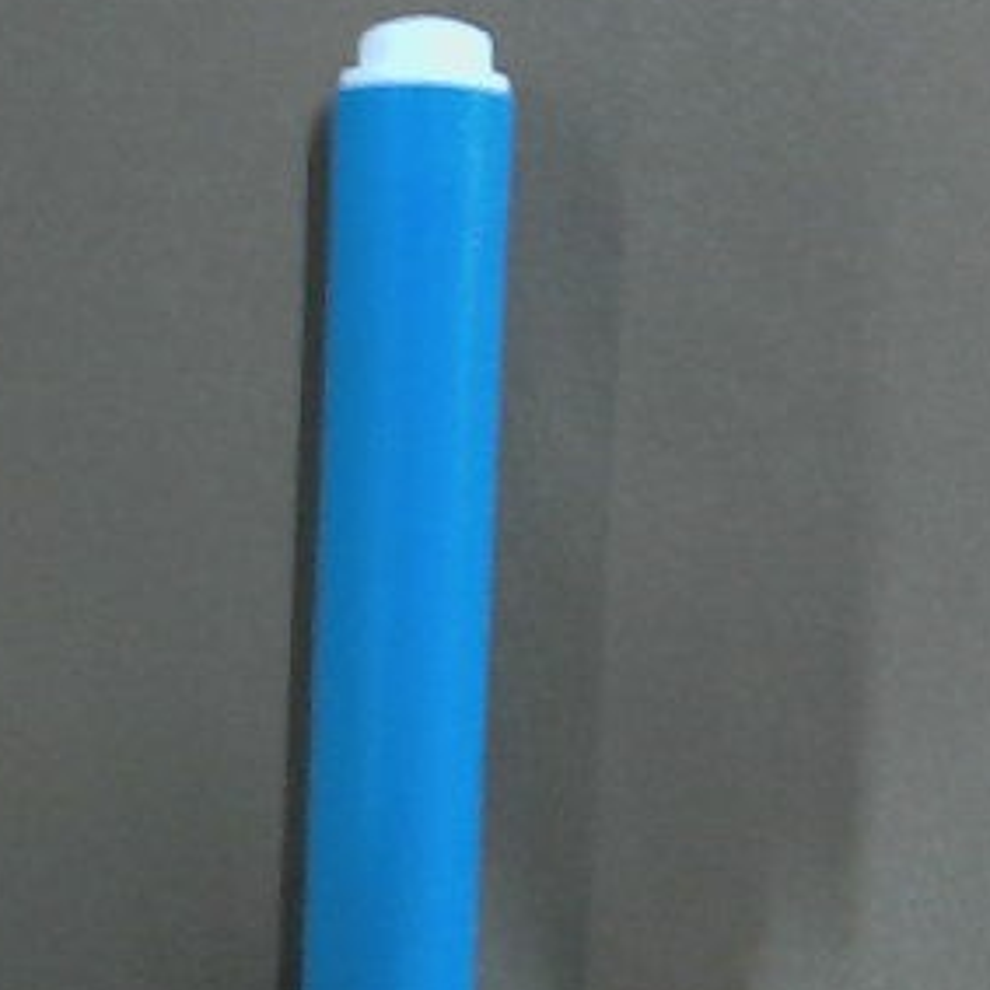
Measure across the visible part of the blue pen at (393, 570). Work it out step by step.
Actual size: about 1.5 cm
Edge pixels: (320, 567), (491, 575)
Size in pixels = sqrt((491 - 320)^2 + (575 - 567)^2) = 171 px
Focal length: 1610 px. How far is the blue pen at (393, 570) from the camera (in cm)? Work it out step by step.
Depth = focal length * actual size / size in pixels = 1610 * 1.5 / 171 = 14.1 cm
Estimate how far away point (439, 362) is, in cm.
13.7
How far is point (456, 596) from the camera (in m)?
0.14
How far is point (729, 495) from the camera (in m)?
0.15
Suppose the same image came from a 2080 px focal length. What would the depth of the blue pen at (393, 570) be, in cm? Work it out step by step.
Depth = focal length * actual size / size in pixels = 2080 * 1.5 / 171 = 18.2 cm
